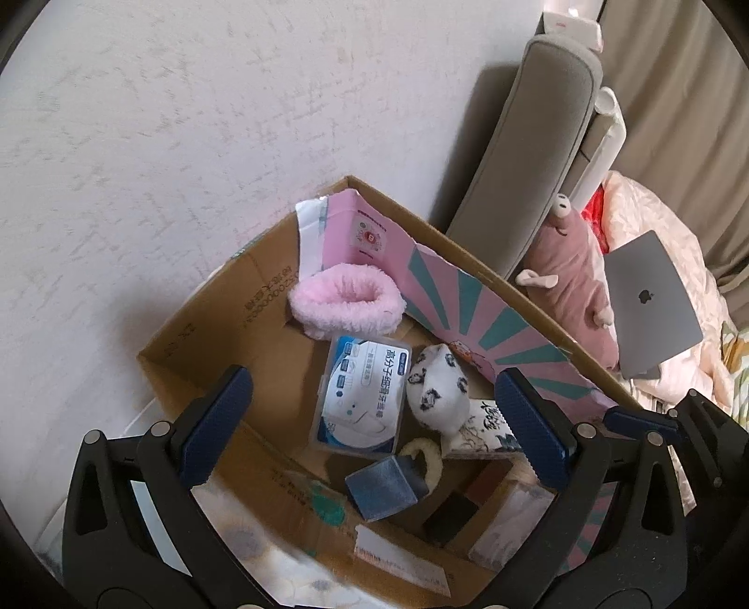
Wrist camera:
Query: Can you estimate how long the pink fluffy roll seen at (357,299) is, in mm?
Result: 73 mm.
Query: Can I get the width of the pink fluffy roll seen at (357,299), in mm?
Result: 48 mm.
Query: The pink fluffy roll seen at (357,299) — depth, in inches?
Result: 7.7 in.
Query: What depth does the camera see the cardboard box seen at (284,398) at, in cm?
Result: 19.2 cm.
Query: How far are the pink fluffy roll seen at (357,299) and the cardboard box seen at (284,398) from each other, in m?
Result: 0.090 m.
